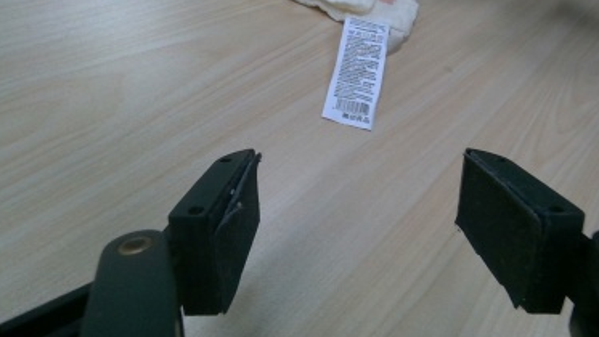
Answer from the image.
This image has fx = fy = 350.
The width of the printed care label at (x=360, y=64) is 2.7 cm.
